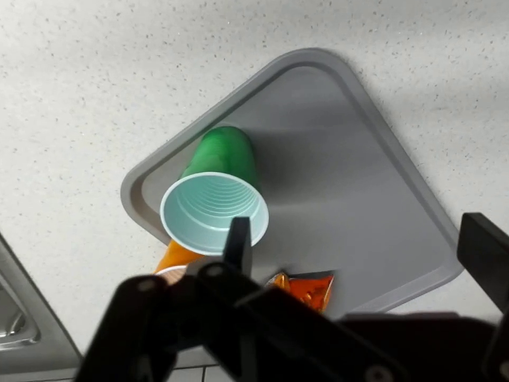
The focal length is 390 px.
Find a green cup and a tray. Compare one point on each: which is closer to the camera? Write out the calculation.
Green cup: at (213, 195), depth ~ 39.5 cm
Tray: at (360, 223), depth ~ 50.4 cm
Compare the depths: 39.5 < 50.4
Answer: green cup
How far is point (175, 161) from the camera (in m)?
0.435
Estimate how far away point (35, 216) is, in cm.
47.4
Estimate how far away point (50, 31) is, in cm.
35.1
